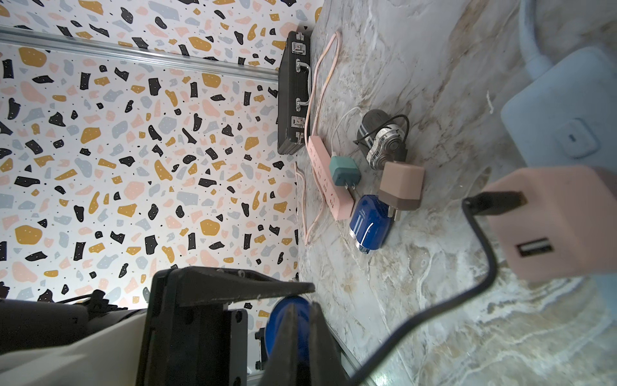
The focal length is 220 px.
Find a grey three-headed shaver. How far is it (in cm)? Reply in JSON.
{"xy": [380, 140], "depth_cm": 25.1}
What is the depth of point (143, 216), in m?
0.716
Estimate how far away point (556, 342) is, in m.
0.131
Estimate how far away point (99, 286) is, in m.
0.672
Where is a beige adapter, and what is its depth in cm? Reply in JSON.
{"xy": [402, 187], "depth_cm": 22.4}
